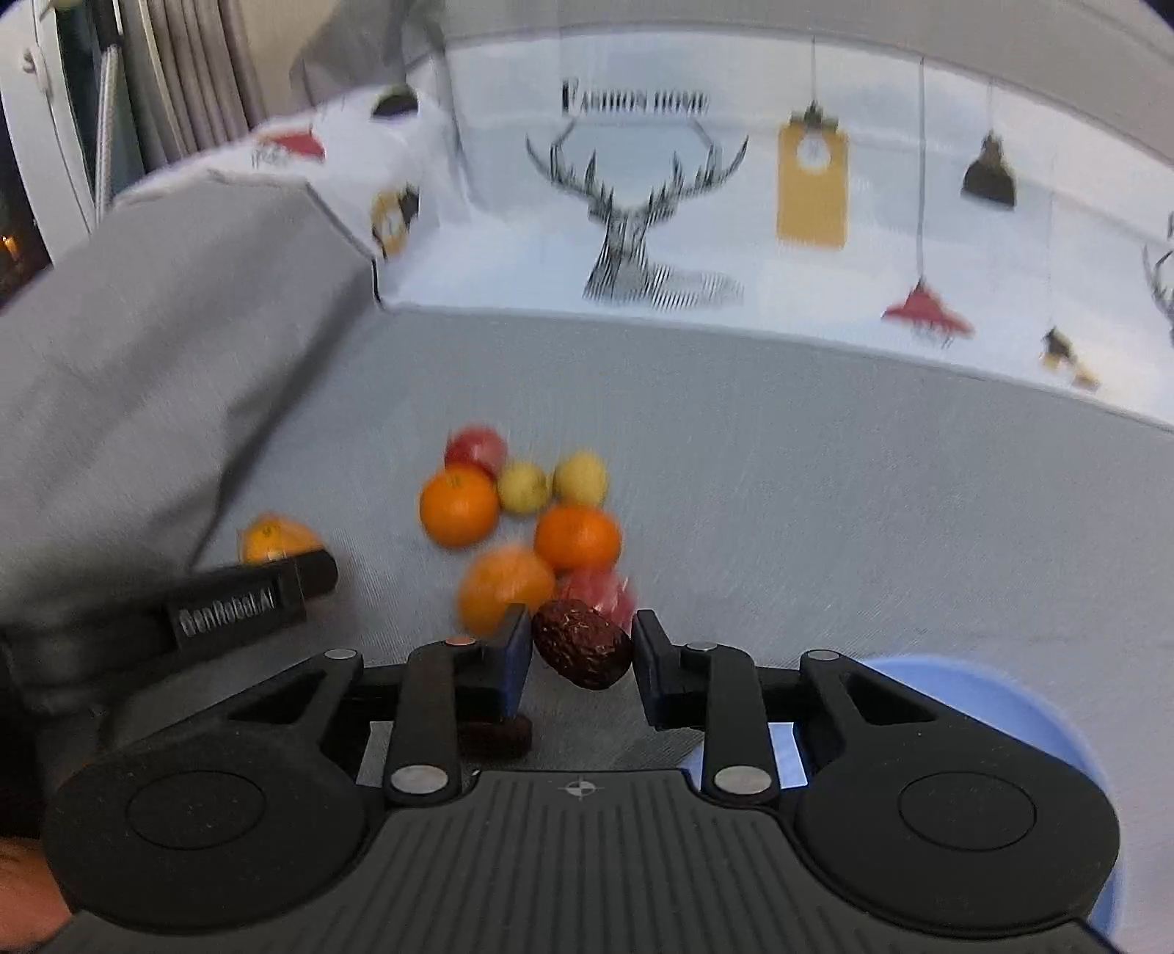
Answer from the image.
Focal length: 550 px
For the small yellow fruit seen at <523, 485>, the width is 2.5 centimeters.
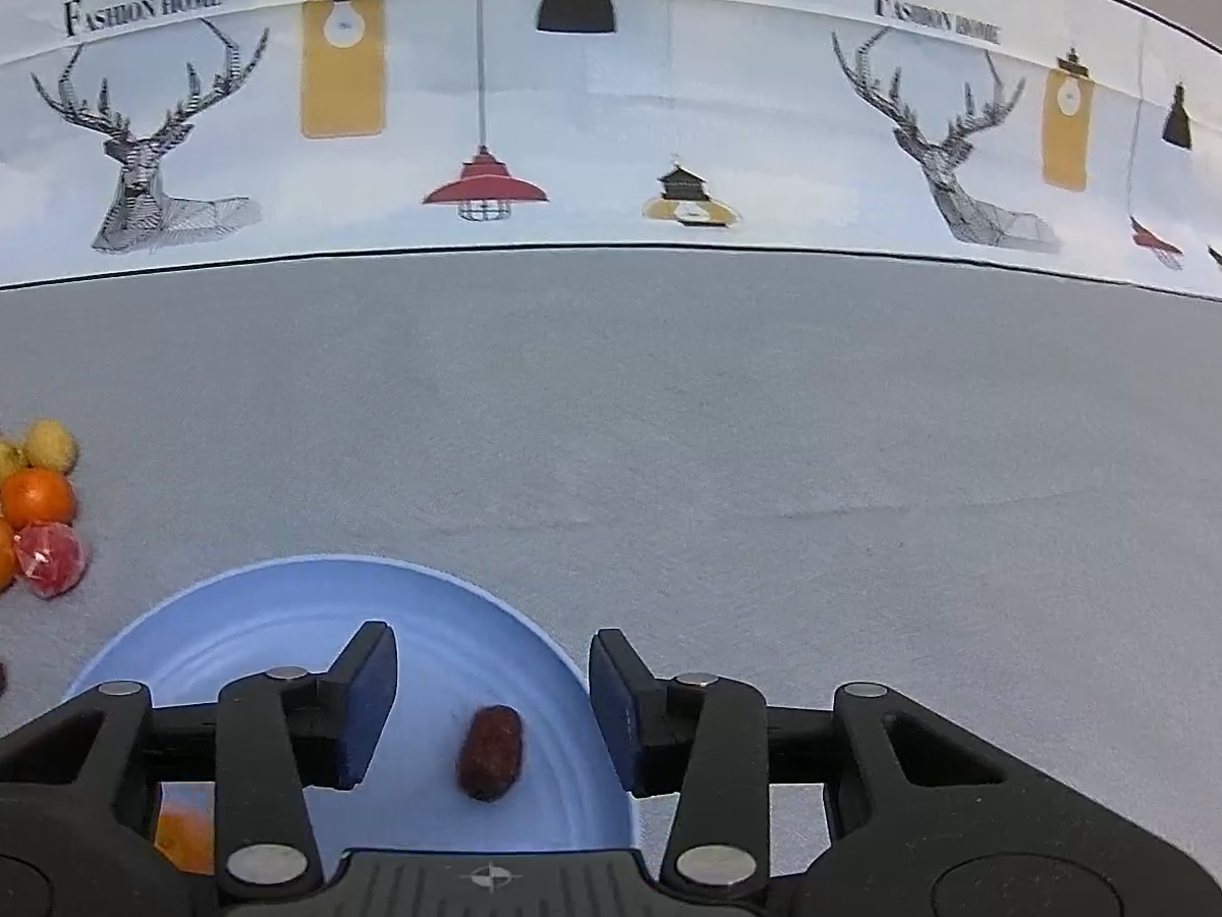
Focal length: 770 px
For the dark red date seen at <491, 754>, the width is 2.0 centimeters.
